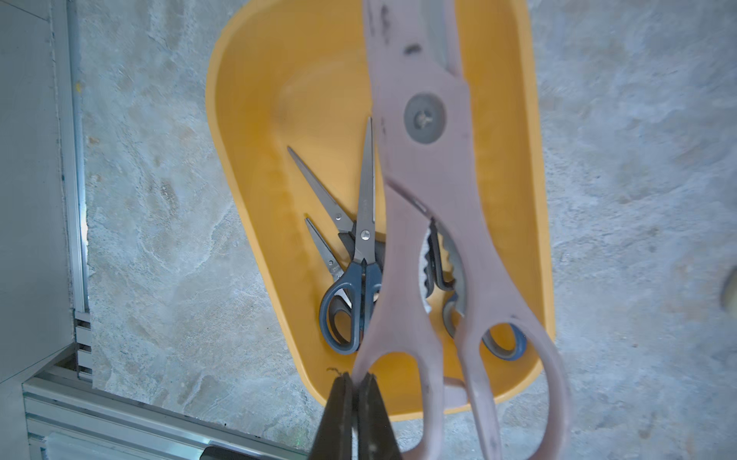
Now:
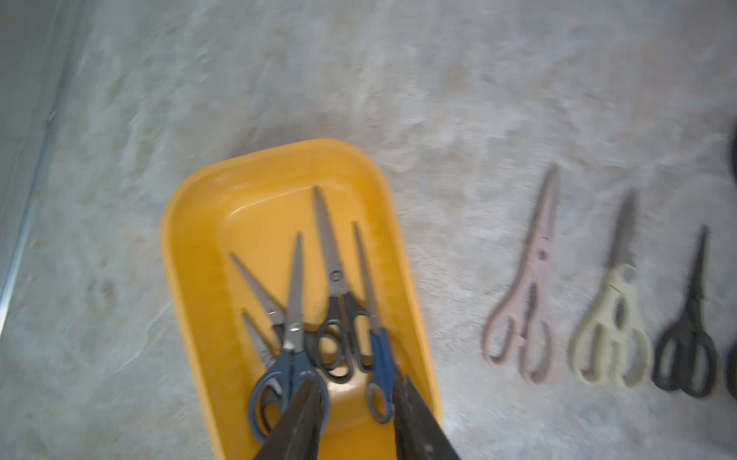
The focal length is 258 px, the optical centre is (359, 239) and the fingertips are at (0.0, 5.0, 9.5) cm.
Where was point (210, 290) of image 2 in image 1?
[269, 191]
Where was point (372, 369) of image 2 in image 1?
[451, 287]
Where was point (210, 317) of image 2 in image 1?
[272, 221]
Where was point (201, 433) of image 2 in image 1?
[274, 333]
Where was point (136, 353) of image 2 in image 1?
[205, 256]
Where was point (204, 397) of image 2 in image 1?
[275, 300]
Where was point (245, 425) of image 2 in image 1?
[318, 330]
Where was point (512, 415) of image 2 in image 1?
[617, 348]
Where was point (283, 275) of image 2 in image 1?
[349, 175]
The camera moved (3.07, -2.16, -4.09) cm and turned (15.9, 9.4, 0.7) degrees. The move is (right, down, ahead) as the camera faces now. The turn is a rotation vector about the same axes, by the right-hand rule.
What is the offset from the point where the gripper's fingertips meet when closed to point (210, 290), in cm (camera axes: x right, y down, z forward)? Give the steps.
Same point in image 1: (269, 191)
Lens distortion: small, but non-square pixels can throw off triangulation
Depth by eye: about 21.3 cm
Right of the camera: about -12.3 cm
Down from the camera: about 3.9 cm
Offset = (right, down, depth) - fingertips = (-12.3, 3.9, 21.3) - (0.0, 5.0, 9.5) = (-12.3, -1.1, 11.8) cm
Would closing now pinch that exact spot? no
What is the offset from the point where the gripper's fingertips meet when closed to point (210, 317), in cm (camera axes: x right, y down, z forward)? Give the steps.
Same point in image 1: (272, 221)
Lens distortion: small, but non-square pixels can throw off triangulation
Depth by eye: about 20.4 cm
Right of the camera: about -11.8 cm
Down from the camera: about 5.7 cm
Offset = (right, down, depth) - fingertips = (-11.8, 5.7, 20.4) - (0.0, 5.0, 9.5) = (-11.8, 0.7, 10.9) cm
Would closing now pinch that exact spot? no
